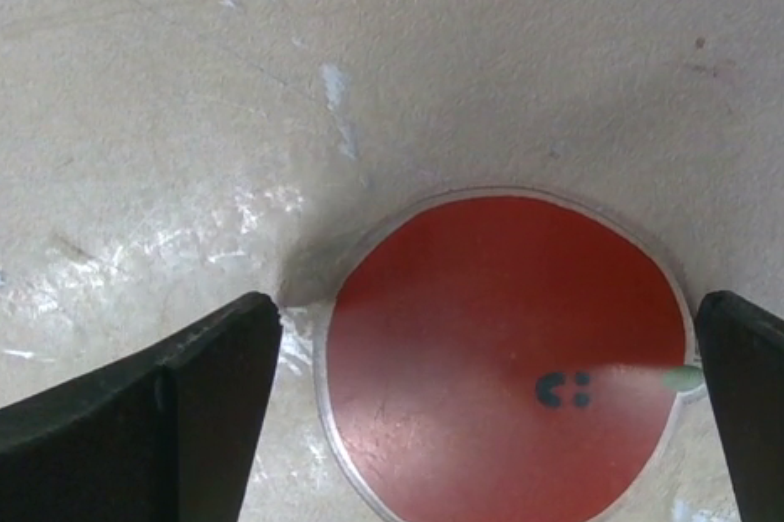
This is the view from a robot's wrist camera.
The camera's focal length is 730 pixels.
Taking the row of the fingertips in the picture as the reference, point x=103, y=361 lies below it.
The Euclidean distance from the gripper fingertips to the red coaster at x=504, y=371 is 16 millimeters.
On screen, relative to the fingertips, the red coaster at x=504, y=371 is lower.
